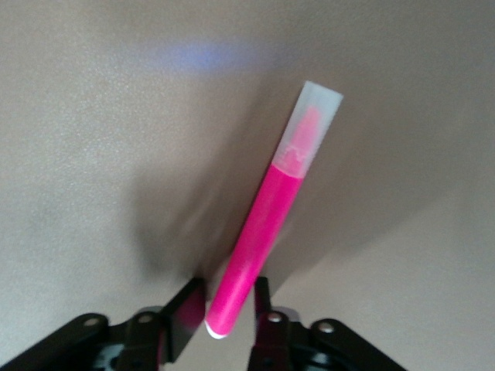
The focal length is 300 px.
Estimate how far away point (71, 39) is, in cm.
10.4
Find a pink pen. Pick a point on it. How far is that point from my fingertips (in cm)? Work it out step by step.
Where the fingertips would meet: at (229, 295), depth ≈ 16.4 cm
Pink pen: at (267, 225), depth ≈ 13.1 cm
Forward = object depth - fingertip depth = 13.1 - 16.4 = -3.3 cm
Right of the fingertips ≈ 1.9 cm
Down from the fingertips ≈ -4.3 cm
Total distance = √(forward² + right² + down²) = √((-3.3)² + 1.9² + (-4.3)²) = 5.7 cm
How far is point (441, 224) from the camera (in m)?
0.152
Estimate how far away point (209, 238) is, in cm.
14.3
